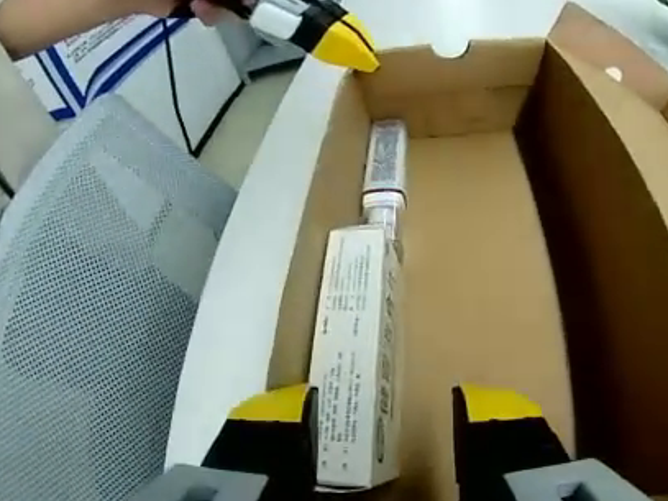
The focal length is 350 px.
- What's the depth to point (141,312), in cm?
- Its depth is about 25.3 cm.
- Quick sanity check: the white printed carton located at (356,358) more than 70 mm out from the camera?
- yes
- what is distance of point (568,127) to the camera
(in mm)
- Depth: 173 mm.
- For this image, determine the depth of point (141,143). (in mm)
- The camera is 256 mm from point (141,143).
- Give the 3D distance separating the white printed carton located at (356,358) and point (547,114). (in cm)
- Estimated: 21.7 cm.
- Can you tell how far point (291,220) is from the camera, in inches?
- About 10.9 in.
